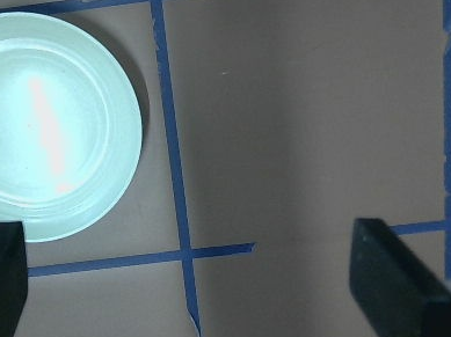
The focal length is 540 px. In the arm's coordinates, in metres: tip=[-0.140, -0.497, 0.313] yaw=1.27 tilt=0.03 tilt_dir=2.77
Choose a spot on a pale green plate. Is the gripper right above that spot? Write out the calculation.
Pale green plate: at (24, 123)
Going straight down, the gripper lands at: (169, 83)
Offset right in the picture ~ -0.125 m
Offset up in the picture ~ -0.032 m
Picture right, in the arm's axes = (cos(yaw), sin(yaw)) = (cos(1.27), sin(1.27)) = (0.296, 0.955)
Picture up, in the arm's axes = (-sin(yaw), cos(yaw)) = (-0.955, 0.296)
Move = offset right * picture right + offset up * picture up = -0.125 * (0.296, 0.955) + (-0.032) * (-0.955, 0.296) = (-0.006, -0.129) m
Goal = tip + move = (-0.140, -0.497) + (-0.006, -0.129) = (-0.146, -0.626) m
Distance to move = sqrt((-0.006)**2 + (-0.129)**2) = 0.129 m
Lined up (within 0.02 m)? 0.129 >= 0.02, so no
